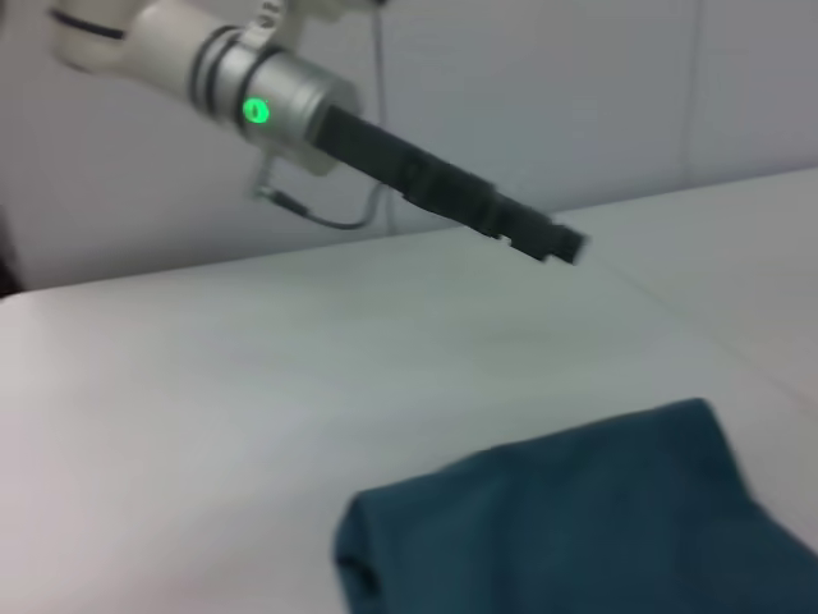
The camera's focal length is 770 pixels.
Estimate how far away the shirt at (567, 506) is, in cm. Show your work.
True size ≈ 25.1 cm
Edges: (349, 506), (761, 506)
Size in the image = 761 − 349 = 412 px
Depth = focal length × true size ÷ size in the image = 770 × 25.1 ÷ 412 = 46.9 cm
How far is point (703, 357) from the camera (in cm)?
63.5
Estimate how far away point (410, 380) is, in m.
0.622
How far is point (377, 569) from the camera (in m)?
0.434
